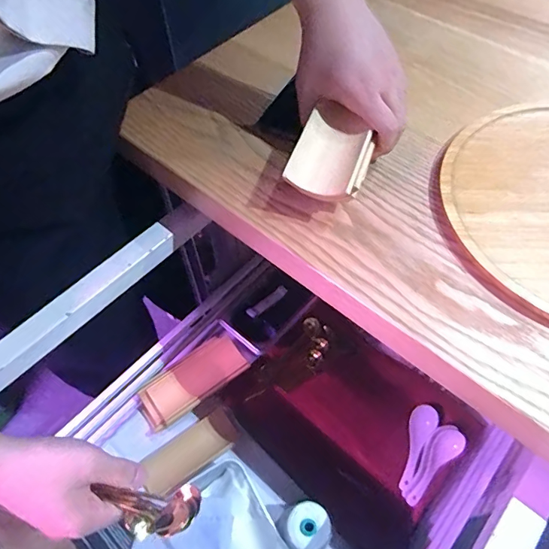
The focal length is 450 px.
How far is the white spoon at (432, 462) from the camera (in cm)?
69.3
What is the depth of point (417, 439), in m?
0.694
